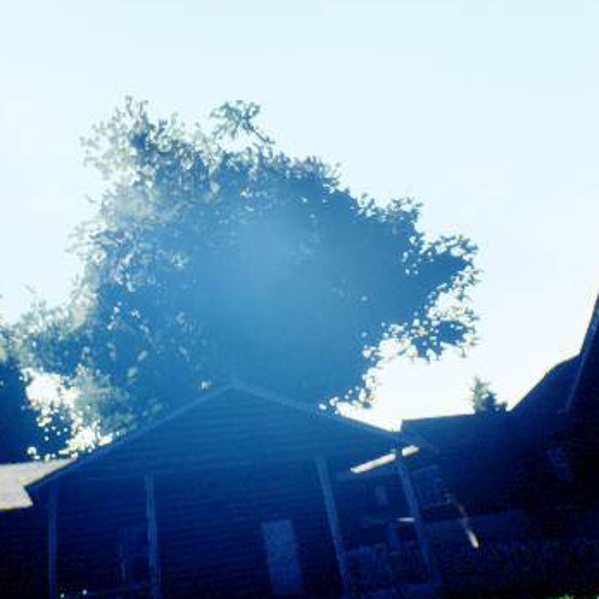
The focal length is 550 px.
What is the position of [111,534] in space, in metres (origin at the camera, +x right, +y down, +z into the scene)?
(-6.35, 7.74, 18.68)

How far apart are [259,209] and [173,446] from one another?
24.8 m

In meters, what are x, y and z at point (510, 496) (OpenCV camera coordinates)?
(11.27, 10.72, 35.48)

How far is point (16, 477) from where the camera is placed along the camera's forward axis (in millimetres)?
20432

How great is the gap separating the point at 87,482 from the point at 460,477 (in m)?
25.2

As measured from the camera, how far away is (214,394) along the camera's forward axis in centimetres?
1617

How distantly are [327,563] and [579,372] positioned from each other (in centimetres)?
1319

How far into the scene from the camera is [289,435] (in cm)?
1704

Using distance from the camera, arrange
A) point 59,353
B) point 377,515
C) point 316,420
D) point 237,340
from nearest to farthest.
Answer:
point 316,420 → point 59,353 → point 237,340 → point 377,515

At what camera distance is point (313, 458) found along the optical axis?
57.0 ft

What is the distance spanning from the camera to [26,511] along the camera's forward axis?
17.9 metres

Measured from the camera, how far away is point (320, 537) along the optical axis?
21.2 meters

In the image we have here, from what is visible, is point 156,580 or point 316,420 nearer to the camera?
point 156,580

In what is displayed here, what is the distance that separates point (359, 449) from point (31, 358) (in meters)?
23.5

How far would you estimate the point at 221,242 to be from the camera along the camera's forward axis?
31435 mm

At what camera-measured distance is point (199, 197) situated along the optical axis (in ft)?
109

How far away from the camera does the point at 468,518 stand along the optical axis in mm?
33983

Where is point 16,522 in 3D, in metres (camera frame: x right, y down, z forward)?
(-9.26, 7.25, 17.71)

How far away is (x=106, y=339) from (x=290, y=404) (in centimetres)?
1683

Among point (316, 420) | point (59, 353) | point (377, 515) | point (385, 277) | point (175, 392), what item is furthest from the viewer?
point (377, 515)

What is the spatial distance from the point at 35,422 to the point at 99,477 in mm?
63697

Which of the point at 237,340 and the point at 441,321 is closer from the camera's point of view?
the point at 237,340

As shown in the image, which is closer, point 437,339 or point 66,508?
point 66,508
